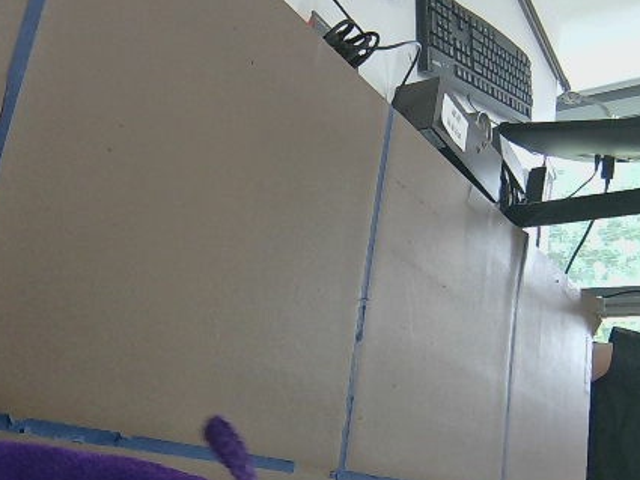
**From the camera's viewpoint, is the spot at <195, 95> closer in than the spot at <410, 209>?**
yep

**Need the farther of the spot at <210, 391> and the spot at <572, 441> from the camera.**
the spot at <572, 441>

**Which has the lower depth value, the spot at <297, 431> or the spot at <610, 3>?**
the spot at <297, 431>

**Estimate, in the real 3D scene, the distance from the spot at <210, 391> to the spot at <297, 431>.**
11.5 cm

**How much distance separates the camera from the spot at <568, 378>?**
122.3 cm

